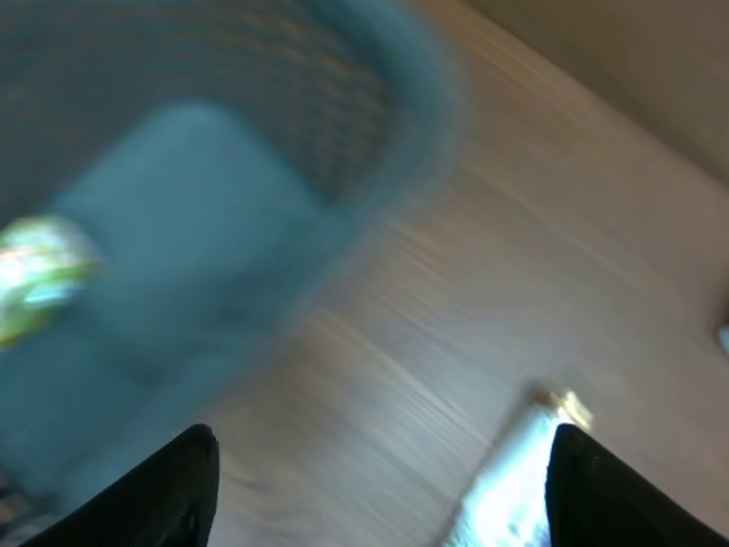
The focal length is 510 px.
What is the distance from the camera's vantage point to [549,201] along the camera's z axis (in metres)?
0.527

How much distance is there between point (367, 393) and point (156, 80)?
355 millimetres

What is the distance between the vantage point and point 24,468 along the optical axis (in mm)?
418

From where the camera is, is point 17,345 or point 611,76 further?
point 611,76

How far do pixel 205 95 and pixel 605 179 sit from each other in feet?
1.365

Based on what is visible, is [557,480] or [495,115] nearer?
[557,480]

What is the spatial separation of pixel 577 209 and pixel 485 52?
202 mm

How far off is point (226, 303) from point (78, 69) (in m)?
0.234

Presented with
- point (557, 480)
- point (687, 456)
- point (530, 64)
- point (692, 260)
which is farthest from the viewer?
point (530, 64)

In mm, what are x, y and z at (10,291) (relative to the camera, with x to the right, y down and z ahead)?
(-284, 14, 407)

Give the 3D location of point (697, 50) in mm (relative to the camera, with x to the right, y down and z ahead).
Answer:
(313, -210, 465)

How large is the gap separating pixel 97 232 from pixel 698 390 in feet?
1.967

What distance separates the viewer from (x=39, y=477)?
0.416m

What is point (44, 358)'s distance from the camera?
438 millimetres

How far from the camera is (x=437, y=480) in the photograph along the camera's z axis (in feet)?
1.527

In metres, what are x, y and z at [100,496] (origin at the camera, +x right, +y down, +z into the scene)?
(-0.035, 0.030, 0.068)

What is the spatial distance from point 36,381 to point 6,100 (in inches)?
9.07

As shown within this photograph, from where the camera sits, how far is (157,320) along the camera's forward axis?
44.9 centimetres

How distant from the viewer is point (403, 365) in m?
0.485

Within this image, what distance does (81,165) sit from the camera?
0.473m

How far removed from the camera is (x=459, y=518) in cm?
45.9

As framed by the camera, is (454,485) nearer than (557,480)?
No

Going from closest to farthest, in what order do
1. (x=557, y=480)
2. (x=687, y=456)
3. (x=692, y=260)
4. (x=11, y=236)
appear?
(x=557, y=480) → (x=11, y=236) → (x=687, y=456) → (x=692, y=260)
